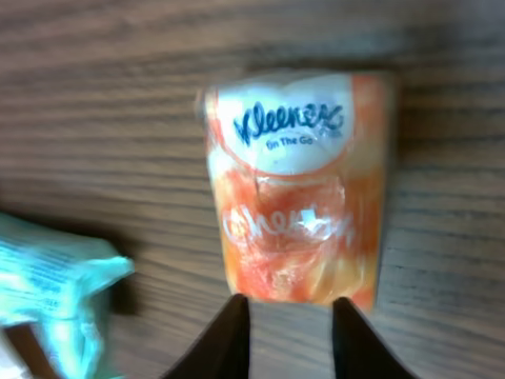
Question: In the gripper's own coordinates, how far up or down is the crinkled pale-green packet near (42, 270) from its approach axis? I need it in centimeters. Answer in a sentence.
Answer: The up/down offset of the crinkled pale-green packet near (42, 270) from the tool axis, in gripper coordinates, is 2.1 centimeters down.

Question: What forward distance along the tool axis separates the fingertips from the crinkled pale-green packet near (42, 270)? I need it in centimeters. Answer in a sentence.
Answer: The forward distance from the fingertips along the approach axis to the crinkled pale-green packet near (42, 270) is 4.5 centimeters.

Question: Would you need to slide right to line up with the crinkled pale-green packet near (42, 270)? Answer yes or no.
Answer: No.

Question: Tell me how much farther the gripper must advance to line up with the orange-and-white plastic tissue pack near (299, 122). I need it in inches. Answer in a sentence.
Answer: In the pointing direction, the distance still to close between the jaws and the orange-and-white plastic tissue pack near (299, 122) is 0.5 inches.

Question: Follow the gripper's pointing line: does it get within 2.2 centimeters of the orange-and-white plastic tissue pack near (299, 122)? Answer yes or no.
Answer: No.

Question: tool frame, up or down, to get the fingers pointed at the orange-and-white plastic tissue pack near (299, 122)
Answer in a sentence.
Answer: In the tool frame, pointing straight at the orange-and-white plastic tissue pack near (299, 122) requires the gripper to move up.

